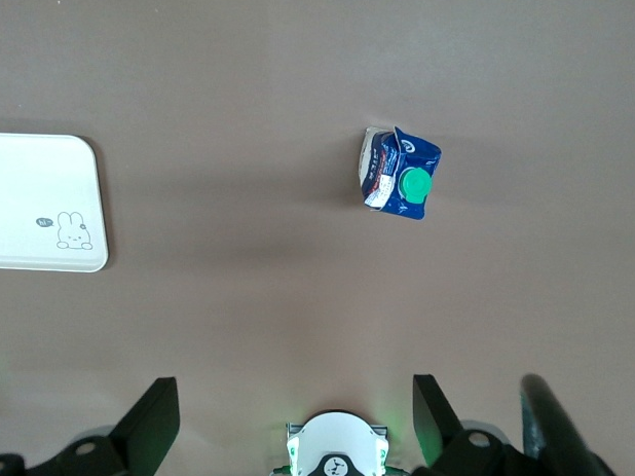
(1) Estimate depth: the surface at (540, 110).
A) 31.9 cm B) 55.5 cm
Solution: B
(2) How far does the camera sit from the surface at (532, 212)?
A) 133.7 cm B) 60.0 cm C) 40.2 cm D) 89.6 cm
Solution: B
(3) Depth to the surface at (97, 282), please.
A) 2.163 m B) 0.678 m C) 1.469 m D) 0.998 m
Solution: B
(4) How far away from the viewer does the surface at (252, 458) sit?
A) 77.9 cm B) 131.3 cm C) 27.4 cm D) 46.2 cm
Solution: A
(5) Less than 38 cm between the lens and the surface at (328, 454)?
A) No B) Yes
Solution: A
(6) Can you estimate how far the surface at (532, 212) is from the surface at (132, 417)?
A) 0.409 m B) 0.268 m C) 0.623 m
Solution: C
